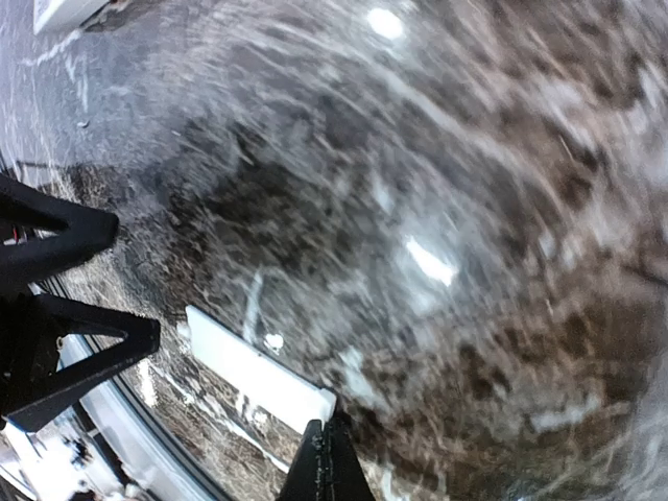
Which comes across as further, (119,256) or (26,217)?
(119,256)

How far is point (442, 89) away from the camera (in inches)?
1.98

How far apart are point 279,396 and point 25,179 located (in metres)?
0.36

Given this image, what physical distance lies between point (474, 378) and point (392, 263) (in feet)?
0.09

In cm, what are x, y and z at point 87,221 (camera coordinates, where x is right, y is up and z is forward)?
(-7.1, 0.9, 9.1)

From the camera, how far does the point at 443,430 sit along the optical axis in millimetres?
72

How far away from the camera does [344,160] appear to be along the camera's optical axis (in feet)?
0.21

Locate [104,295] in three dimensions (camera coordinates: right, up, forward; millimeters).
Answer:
(-131, -27, 185)

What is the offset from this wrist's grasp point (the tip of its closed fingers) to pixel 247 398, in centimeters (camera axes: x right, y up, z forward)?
(-2.7, 0.0, 2.4)

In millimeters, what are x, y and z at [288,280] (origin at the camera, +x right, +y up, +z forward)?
(-8, -7, 84)

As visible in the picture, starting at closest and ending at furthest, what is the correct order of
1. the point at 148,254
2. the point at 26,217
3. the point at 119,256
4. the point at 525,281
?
1. the point at 525,281
2. the point at 26,217
3. the point at 148,254
4. the point at 119,256

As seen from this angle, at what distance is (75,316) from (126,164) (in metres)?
0.07

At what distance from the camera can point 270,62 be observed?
67 millimetres

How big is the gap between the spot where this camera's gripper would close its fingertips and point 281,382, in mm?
20

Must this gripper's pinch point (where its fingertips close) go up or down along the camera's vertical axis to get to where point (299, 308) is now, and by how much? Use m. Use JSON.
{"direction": "up", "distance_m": 0.038}

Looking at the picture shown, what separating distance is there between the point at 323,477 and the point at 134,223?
0.369 feet

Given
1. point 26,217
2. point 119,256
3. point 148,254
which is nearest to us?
point 26,217

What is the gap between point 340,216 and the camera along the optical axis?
0.07m

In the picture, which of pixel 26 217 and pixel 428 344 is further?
pixel 26 217

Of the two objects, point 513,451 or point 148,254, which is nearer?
point 513,451

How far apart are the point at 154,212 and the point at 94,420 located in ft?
2.30

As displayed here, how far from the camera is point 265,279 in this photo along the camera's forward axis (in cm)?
8.9

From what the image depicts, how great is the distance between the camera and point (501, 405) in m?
0.06

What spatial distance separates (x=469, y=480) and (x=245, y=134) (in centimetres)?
10.0

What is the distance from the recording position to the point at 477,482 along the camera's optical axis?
0.07 metres

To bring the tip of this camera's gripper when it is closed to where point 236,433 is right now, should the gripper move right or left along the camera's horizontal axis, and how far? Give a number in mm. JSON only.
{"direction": "left", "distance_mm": 38}

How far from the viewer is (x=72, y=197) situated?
6.78 inches
